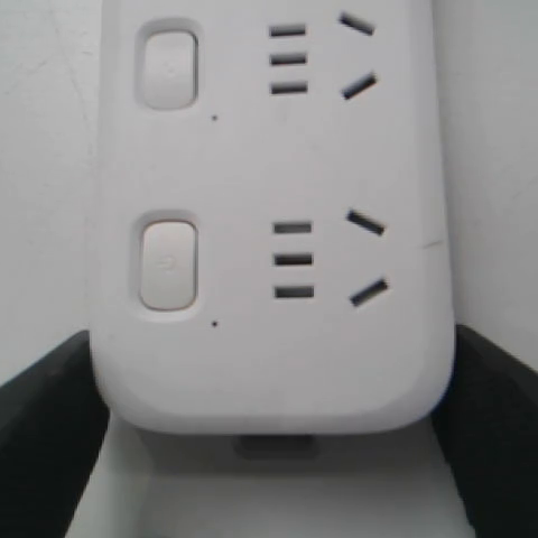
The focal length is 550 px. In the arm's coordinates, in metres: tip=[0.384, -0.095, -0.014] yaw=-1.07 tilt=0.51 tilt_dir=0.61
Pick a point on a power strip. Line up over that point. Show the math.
Power strip: at (269, 168)
Where the gripper would land: (274, 391)
Error right in the image ≈ 0.001 m
Error up in the image ≈ 0.043 m
Image right, in the arm's axes = (cos(yaw), sin(yaw)) = (cos(-1.07), sin(-1.07)) = (0.480, -0.877)
Image up, in the arm's axes = (-sin(yaw), cos(yaw)) = (0.877, 0.480)
Move = error right × image right + error up × image up = 0.001 × (0.480, -0.877) + 0.043 × (0.877, 0.480) = (0.038, 0.020) m
Goal = tip + move = (0.384, -0.095) + (0.038, 0.020) = (0.422, -0.075) m
Distance to move = √(0.038² + 0.020²) = 0.043 m
Already lined up (within 0.02 m)? 0.043 ≥ 0.02, so no
